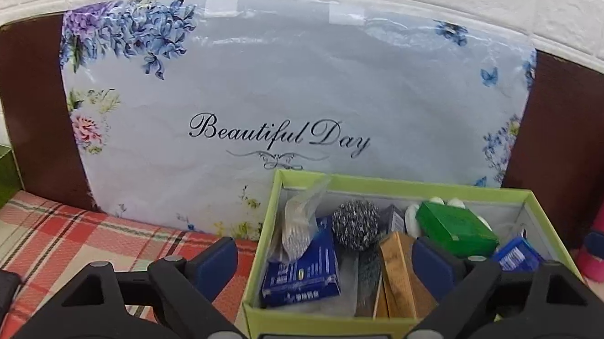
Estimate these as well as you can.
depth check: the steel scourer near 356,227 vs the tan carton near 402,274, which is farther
the steel scourer
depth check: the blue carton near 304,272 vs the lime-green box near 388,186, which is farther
the lime-green box
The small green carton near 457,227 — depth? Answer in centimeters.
27.2 cm
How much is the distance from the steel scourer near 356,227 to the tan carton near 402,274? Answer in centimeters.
6.3 cm
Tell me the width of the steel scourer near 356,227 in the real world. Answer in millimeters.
42 mm
